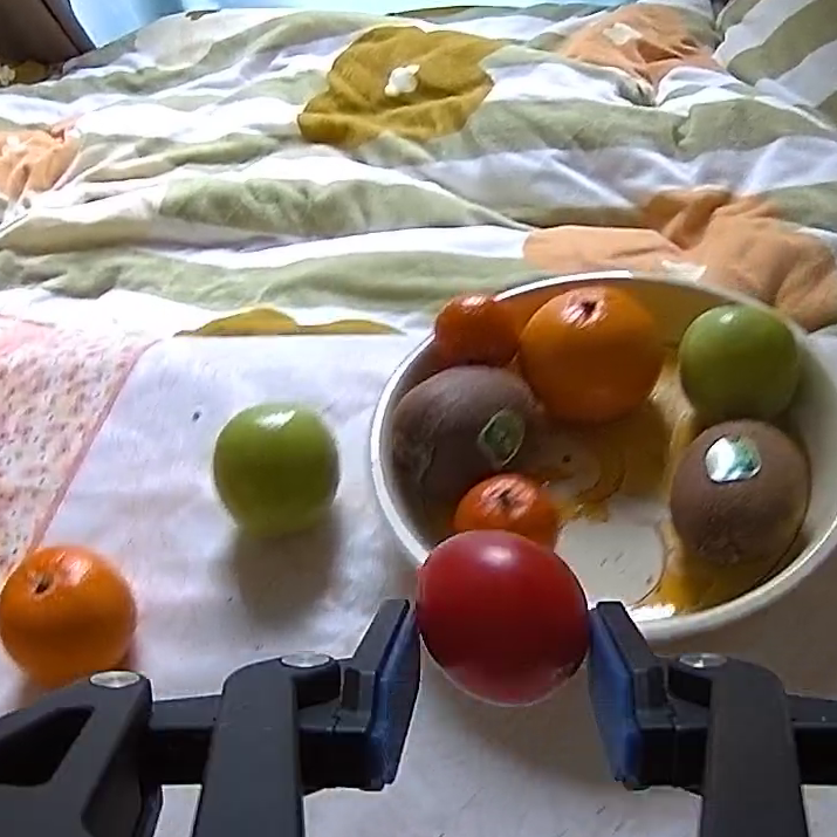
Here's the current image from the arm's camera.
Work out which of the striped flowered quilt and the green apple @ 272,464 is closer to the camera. Looks like the green apple.
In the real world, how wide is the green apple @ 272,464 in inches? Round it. 2 in
